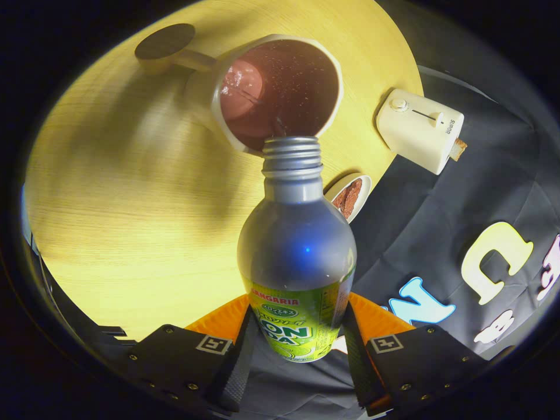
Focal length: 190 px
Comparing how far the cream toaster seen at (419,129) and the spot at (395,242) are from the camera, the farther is the spot at (395,242).
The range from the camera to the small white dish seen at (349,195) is 17 in.
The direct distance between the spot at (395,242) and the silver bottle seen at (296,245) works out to 26 in.
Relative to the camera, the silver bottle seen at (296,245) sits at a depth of 3 in.
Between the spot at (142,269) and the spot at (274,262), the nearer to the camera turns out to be the spot at (274,262).
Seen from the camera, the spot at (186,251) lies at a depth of 12 in.
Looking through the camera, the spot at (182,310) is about 16 in away.
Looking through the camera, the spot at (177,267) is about 12 in away.
